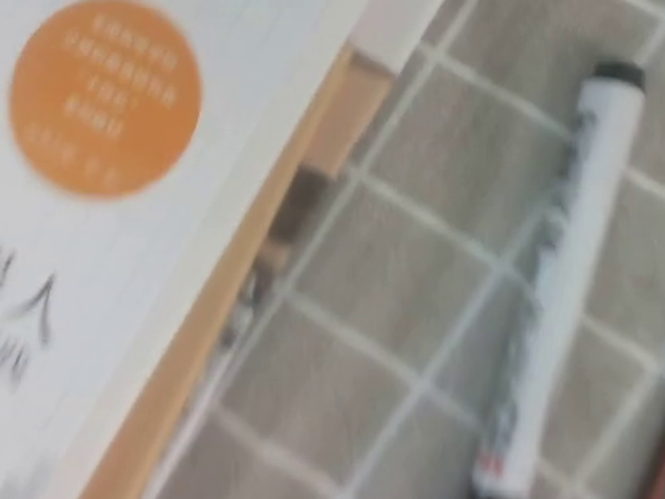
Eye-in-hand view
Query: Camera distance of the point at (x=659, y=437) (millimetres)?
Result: About 242mm.
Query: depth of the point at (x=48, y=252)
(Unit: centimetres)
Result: About 24.2cm.
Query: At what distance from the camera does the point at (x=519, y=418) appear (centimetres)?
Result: About 25.1cm.
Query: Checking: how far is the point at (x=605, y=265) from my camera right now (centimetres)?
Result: About 24.7cm.
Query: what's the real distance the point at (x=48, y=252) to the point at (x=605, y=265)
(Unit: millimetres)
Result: About 140mm.
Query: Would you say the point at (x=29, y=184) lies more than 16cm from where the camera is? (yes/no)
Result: Yes.
